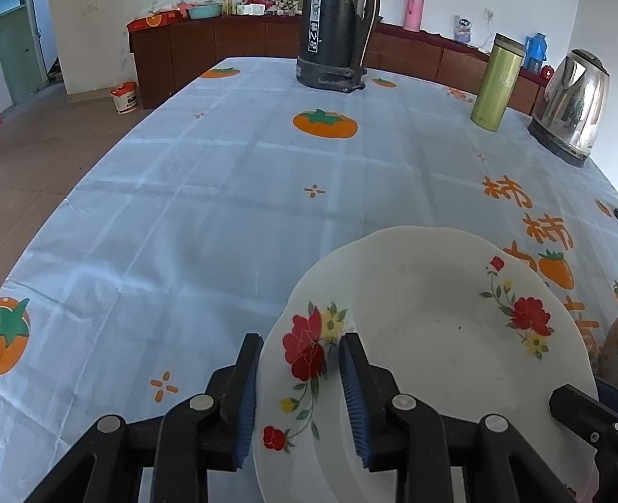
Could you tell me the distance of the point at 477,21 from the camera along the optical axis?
1.666 metres

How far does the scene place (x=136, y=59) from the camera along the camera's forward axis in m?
1.979

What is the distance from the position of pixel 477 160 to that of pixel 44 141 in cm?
338.4

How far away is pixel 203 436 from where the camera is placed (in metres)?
0.066

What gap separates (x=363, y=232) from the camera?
0.877 ft

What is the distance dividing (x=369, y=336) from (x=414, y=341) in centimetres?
2.5

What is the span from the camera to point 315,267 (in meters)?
0.129

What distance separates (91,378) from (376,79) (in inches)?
27.08

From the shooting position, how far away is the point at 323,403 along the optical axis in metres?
0.109

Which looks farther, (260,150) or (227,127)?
(227,127)

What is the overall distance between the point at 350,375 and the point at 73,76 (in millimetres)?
4150

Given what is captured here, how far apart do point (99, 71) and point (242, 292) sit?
11.923 feet

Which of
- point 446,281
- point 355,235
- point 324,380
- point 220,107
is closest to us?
point 324,380

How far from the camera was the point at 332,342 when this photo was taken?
12.4cm

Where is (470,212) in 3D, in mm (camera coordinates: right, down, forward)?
(173, -43, 302)

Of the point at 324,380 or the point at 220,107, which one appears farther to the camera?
the point at 220,107

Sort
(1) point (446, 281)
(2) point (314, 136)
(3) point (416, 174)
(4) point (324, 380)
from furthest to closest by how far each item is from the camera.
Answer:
(2) point (314, 136) → (3) point (416, 174) → (1) point (446, 281) → (4) point (324, 380)

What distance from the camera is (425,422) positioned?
0.068m

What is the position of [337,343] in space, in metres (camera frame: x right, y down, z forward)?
(0.012, 0.038, 0.125)

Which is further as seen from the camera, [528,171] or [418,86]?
[418,86]

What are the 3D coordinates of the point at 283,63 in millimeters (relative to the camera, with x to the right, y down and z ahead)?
(-55, -433, 625)

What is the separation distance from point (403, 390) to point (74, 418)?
0.668 ft

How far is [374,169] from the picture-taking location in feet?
1.103
